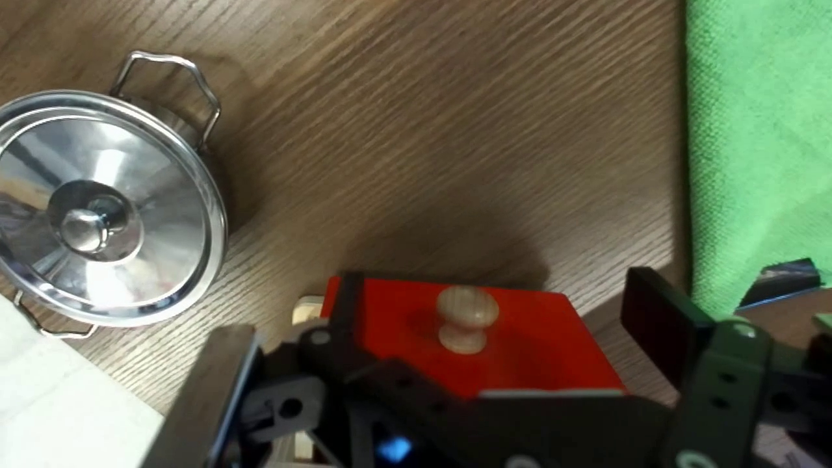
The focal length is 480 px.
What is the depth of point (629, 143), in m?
0.212
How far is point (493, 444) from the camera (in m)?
0.074
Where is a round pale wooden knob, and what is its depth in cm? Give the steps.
Location: (460, 329)
Edge pixels: (445, 319), (495, 319)
Size in the image = 495 - 445 = 50 px
Physical size ~ 1.9 cm
Distance from the camera = focal length * physical size / size in the image = 480 * 1.9 / 50 = 18.2 cm
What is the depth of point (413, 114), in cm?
20.6
